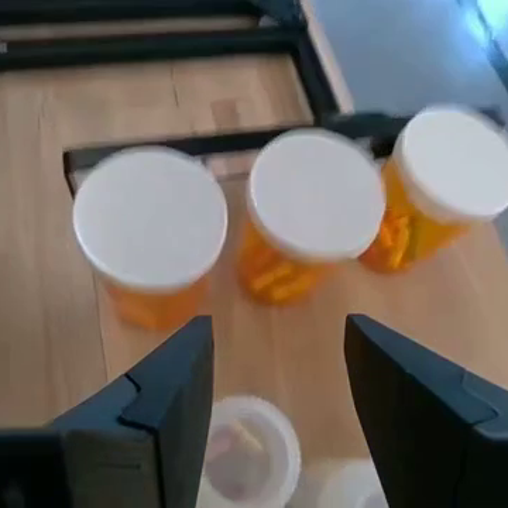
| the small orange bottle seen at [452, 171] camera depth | 15.6 cm. |
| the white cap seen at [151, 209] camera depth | 13.3 cm. |
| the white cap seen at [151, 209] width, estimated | 4.3 cm. |
